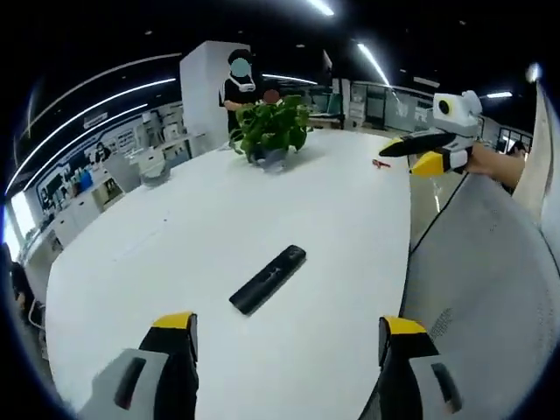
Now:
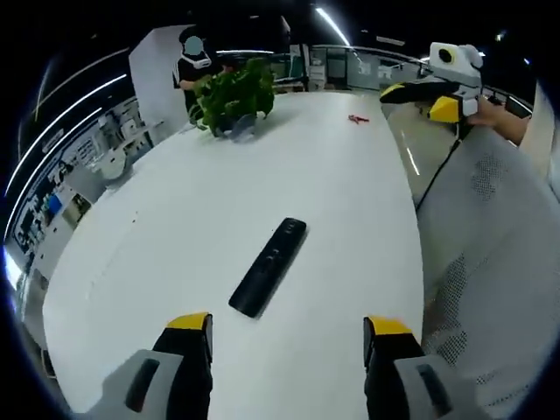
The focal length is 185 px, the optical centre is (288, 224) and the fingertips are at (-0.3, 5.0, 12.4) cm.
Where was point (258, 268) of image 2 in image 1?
[258, 279]
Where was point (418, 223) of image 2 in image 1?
[408, 266]
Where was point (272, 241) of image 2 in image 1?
[275, 260]
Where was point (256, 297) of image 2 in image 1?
[252, 300]
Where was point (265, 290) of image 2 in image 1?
[260, 296]
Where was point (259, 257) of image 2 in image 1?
[261, 271]
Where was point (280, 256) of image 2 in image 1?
[278, 273]
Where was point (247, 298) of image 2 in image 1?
[244, 300]
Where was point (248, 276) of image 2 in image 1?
[248, 284]
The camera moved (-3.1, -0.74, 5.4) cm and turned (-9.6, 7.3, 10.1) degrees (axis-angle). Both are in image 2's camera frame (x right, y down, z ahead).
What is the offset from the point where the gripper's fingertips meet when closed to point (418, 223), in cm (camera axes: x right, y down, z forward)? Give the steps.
In image 1: (408, 266)
Lens distortion: significant, but it mostly cancels in the depth
Corrected for the turn = (408, 266) rotated by (9.6, -7.3, -10.1) degrees = (378, 215)
Disparity in x = 378 − 418 = -40 px
Pixels from centre = 378 − 288 = 90 px
Depth = (focal length × move right − pixels from centre × move ahead) ÷ disparity = (185 × (-3.1) − 90 × 5.4) ÷ (-40) = (-573.5 − 486) ÷ (-40) = -1059.5 ÷ (-40) = 26.5 cm
Right of the camera ≈ 22.6 cm
Down from the camera ≈ -0.1 cm
From the fingertips = (right, down, depth) − fingertips = (22.6, -0.1, 26.5) − (-0.3, 5.0, 12.4) = (22.9, -5.1, 14.1) cm
Would closing now pinch that exact spot? no
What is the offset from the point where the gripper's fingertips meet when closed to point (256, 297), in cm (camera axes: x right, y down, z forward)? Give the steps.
In image 1: (252, 300)
Lens distortion: too large to triangulate
Estimated depth ≈ 20.0 cm
Right of the camera ≈ -3.7 cm
Down from the camera ≈ 8.4 cm
From the fingertips = (right, down, depth) − fingertips = (-3.7, 8.4, 20.0) − (-0.3, 5.0, 12.4) = (-3.4, 3.4, 7.6) cm
Would closing now pinch that exact spot? no
